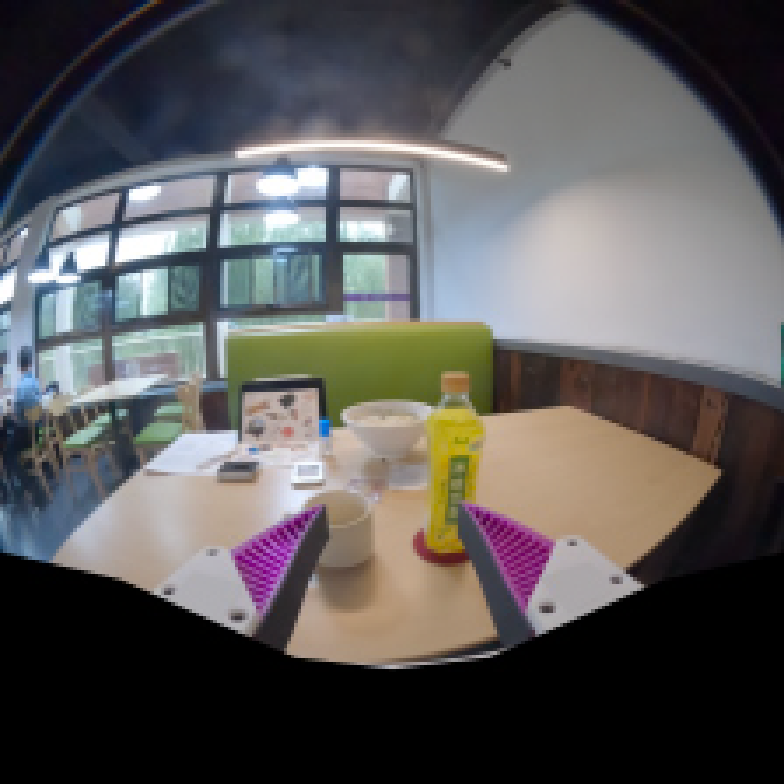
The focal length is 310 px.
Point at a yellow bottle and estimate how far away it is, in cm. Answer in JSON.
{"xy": [449, 467], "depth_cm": 29.6}
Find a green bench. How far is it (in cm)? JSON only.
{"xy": [351, 355], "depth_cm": 144.4}
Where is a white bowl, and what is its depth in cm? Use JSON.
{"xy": [386, 428], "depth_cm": 59.2}
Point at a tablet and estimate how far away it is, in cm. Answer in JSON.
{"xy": [281, 414], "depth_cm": 79.4}
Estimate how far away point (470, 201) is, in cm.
193.2
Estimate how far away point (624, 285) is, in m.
0.83
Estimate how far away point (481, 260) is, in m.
1.94
